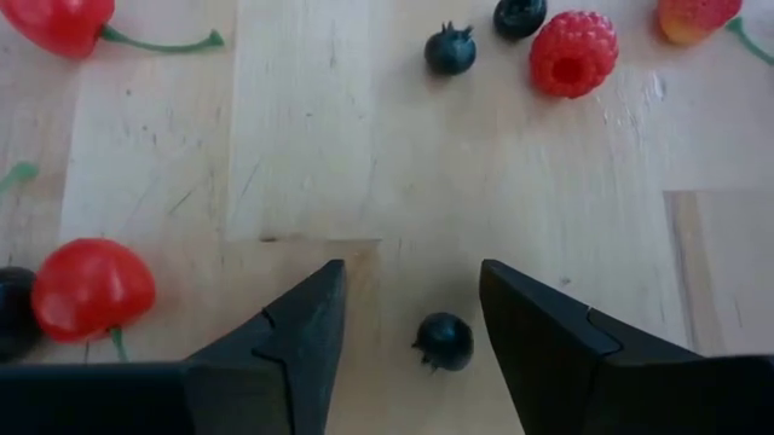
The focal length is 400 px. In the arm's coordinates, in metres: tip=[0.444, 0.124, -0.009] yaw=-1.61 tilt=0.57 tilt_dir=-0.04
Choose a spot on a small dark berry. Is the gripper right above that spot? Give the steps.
Small dark berry: pixel (444, 341)
Spot straight below the gripper: (422, 283)
Gap right in the image ≈ 0.005 m
Gap up in the image ≈ -0.015 m
Image right, in the arm's axes = (cos(yaw), sin(yaw)) = (cos(-1.61), sin(-1.61)) = (-0.039, -0.999)
Image up, in the arm's axes = (-sin(yaw), cos(yaw)) = (0.999, -0.039)
Move = gap right × image right + gap up × image up = 0.005 × (-0.039, -0.999) + (-0.015) × (0.999, -0.039) = (-0.015, -0.004) m
New position = tip + move = (0.444, 0.124) + (-0.015, -0.004) = (0.429, 0.120) m
Distance to move = √((-0.015)² + (-0.004)²) = 0.016 m
Lined up (within 0.02 m)? 0.016 < 0.02, so yes
